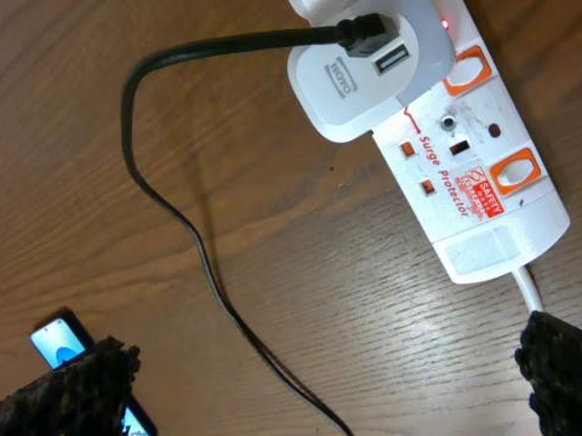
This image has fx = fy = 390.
[INFO] distance from fingertips to the white plug at x=363, y=74: 12.0 centimeters
